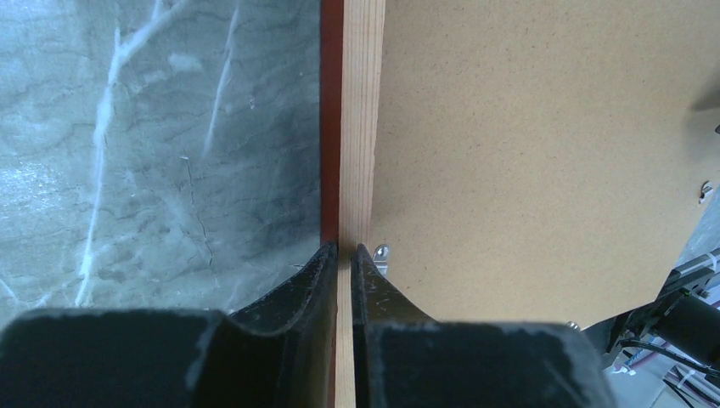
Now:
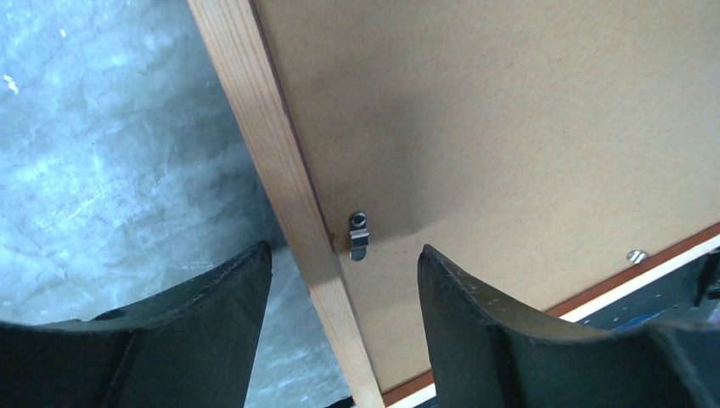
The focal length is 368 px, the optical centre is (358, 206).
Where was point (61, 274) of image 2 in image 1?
[207, 260]
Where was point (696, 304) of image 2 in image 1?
[608, 350]
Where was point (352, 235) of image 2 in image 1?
moved
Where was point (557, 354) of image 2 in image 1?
on the gripper
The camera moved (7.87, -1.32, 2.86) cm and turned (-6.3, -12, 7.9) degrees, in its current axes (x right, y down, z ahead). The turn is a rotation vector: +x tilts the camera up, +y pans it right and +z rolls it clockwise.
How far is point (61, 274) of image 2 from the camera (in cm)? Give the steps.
Same point in image 1: (207, 260)
Lens distortion: small
Without the rotation = (207, 260) rotated by (6.3, 12, -7.9) degrees = (298, 231)
Shift in x = 298 - 61 = 237 px
Pixels from centre = 298 - 358 = -60 px
Depth = (focal length * move right - pixels from centre * move ahead) / shift = (368 * 7.87 - (-60) * 2.86) / 237 = (2896.16 - (-171.6)) / 237 = 3067.76 / 237 = 12.9 cm
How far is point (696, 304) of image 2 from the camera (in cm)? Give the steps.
Same point in image 1: (608, 350)
Lens distortion: small
Without the rotation = (608, 350) rotated by (6.3, 12, -7.9) degrees = (748, 282)
Shift in x = 748 - 696 = 52 px
Pixels from centre = 748 - 358 = 390 px
Depth = (focal length * move right - pixels from centre * move ahead) / shift = (368 * 7.87 - 390 * 2.86) / 52 = (2896.16 - 1115.4) / 52 = 1780.76 / 52 = 34.2 cm
